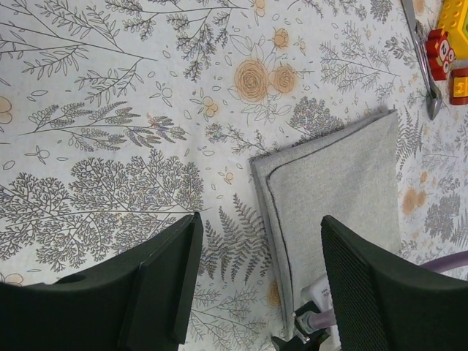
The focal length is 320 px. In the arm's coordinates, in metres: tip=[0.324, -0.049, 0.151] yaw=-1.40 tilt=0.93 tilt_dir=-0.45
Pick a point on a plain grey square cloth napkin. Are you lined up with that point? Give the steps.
Plain grey square cloth napkin: at (327, 177)
Where the gripper would land if it went straight down: (156, 179)
Offset right in the image: about 0.205 m
Offset up in the image: about -0.016 m
Image right, in the arm's axes = (cos(yaw), sin(yaw)) = (cos(-1.40), sin(-1.40)) = (0.170, -0.985)
Image up, in the arm's axes = (-sin(yaw), cos(yaw)) = (0.985, 0.170)
Move = offset right * image right + offset up * image up = 0.205 * (0.170, -0.985) + (-0.016) * (0.985, 0.170) = (0.019, -0.205) m
Goal = tip + move = (0.324, -0.049) + (0.019, -0.205) = (0.343, -0.254) m
Distance to move = sqrt(0.019^2 + (-0.205)^2) = 0.206 m
Lined up (within 0.02 m)? 0.206 >= 0.02, so no
